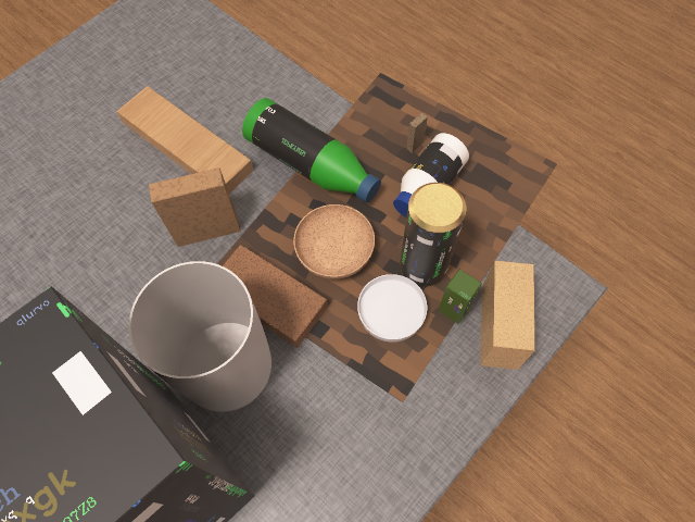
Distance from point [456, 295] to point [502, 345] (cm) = 6
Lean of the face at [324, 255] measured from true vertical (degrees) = 90
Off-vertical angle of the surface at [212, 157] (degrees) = 90
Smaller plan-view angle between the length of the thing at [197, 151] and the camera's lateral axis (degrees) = 39
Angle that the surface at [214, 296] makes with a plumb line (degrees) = 1
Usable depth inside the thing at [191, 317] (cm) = 14
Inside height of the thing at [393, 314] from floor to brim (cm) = 1
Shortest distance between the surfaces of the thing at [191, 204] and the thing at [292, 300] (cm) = 3
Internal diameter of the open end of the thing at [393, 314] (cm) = 7
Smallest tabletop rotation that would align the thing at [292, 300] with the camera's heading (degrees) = 54
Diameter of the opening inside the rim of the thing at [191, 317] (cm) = 10
